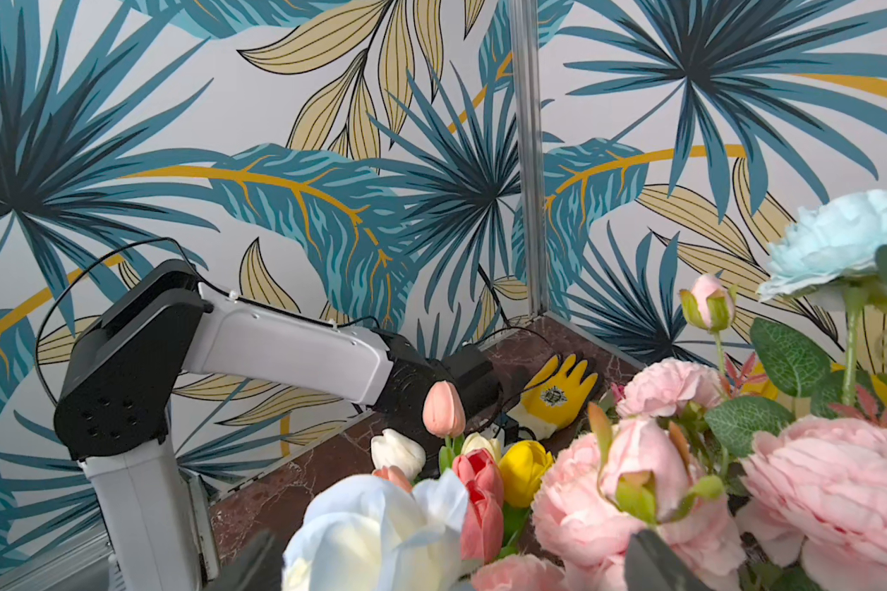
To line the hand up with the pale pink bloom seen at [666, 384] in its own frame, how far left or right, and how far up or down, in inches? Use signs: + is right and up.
[5.2, -3.8]
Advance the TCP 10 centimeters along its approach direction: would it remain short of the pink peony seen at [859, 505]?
No.
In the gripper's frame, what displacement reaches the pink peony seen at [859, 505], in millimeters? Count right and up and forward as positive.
[143, -52, 55]
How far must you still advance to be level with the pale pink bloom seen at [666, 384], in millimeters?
176
